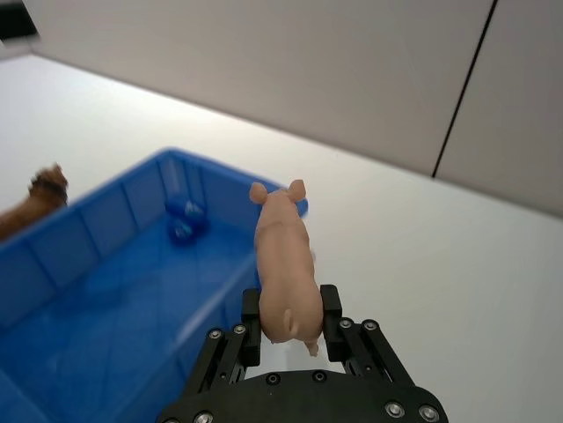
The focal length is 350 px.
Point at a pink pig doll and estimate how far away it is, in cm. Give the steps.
Position in the image: (286, 265)
Edges: (258, 271), (313, 266)
Span in pixels = sqrt((313 - 258)^2 + (271 - 266)^2) = 55 px
Actual span ≈ 2.7 cm
Depth = focal length * actual span / span in pixels = 350 * 2.7 / 55 = 17.2 cm
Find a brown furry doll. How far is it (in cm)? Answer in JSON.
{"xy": [35, 198], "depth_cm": 34.2}
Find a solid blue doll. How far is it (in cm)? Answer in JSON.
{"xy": [186, 223], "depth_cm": 35.4}
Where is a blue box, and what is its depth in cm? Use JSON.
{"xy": [98, 231], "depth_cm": 32.8}
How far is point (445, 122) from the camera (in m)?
0.429
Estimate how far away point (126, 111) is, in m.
0.614
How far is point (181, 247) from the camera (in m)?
0.361
